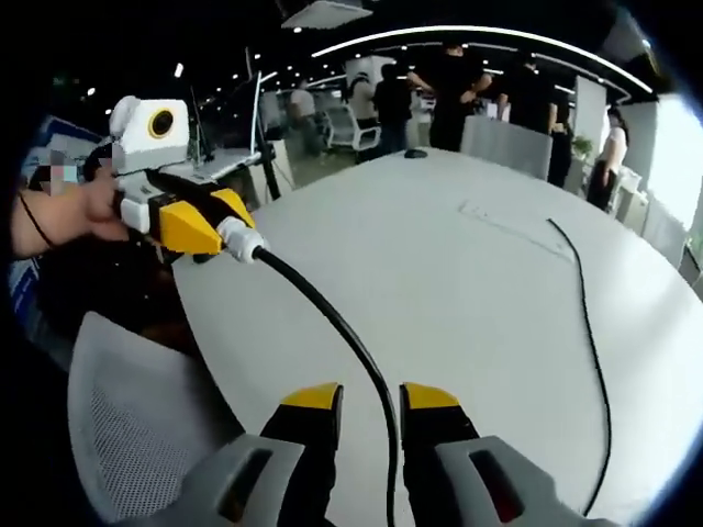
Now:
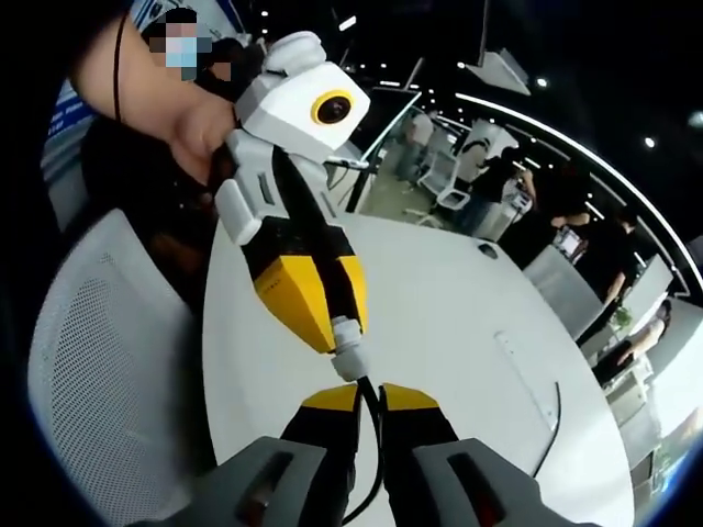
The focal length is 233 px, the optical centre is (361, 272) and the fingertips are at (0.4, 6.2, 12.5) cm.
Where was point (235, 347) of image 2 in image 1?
[231, 351]
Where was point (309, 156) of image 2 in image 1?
[171, 161]
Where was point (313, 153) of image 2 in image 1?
[171, 157]
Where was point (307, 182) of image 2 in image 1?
[177, 175]
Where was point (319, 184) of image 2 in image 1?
[187, 172]
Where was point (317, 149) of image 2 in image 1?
[173, 153]
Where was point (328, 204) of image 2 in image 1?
[197, 178]
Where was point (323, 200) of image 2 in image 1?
[195, 177]
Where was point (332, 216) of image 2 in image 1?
[202, 180]
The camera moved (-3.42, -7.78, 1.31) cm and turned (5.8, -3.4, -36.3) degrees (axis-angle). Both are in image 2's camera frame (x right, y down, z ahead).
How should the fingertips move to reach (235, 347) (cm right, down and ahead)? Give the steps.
Same point in image 1: (231, 351)
Lens distortion: too large to triangulate
Depth by eye ≈ 25.4 cm
Right of the camera ≈ -16.1 cm
Down from the camera ≈ 9.5 cm
From the fingertips = (right, down, depth) - fingertips = (-16.1, 9.5, 25.4) - (0.4, 6.2, 12.5) = (-16.5, 3.3, 12.9) cm
Would closing now pinch that exact spot? no
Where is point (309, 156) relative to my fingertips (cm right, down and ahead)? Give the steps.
Same point in image 1: (171, 161)
Lens distortion: too large to triangulate
Depth by eye ≈ 13.9 cm
Right of the camera ≈ -3.5 cm
Down from the camera ≈ -7.8 cm
From the fingertips = (right, down, depth) - fingertips = (-3.5, -7.8, 13.9) - (0.4, 6.2, 12.5) = (-3.9, -14.0, 1.4) cm
Would closing now pinch that exact spot? no
